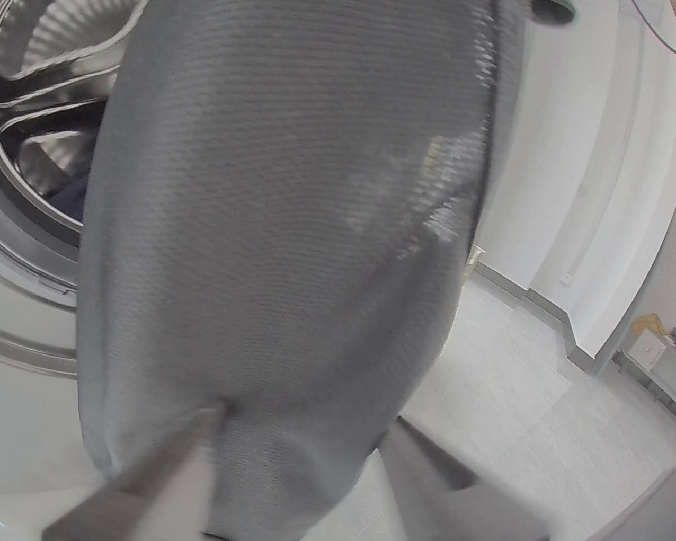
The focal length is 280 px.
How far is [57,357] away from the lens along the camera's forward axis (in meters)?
0.124

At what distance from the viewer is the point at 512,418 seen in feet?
2.338

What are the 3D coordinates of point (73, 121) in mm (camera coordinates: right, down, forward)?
(-347, -203, 232)

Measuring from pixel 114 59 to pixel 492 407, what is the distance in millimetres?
1122

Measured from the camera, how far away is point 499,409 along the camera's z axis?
0.728 meters

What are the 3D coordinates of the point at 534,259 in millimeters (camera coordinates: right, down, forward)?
(1567, -75, 1979)

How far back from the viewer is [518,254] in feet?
6.737

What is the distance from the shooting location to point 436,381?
747 mm

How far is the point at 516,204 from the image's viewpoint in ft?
6.616

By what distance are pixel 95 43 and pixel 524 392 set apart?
54.73 inches

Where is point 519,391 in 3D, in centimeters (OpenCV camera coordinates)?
(65.9, 42.7, 86.6)

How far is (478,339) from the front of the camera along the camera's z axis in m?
1.105

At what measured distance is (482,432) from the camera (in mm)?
619

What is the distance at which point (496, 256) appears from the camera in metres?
2.173
